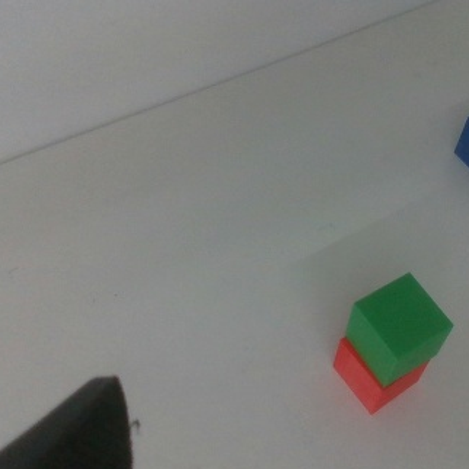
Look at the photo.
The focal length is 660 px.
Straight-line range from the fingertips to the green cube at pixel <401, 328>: 12.4 in.
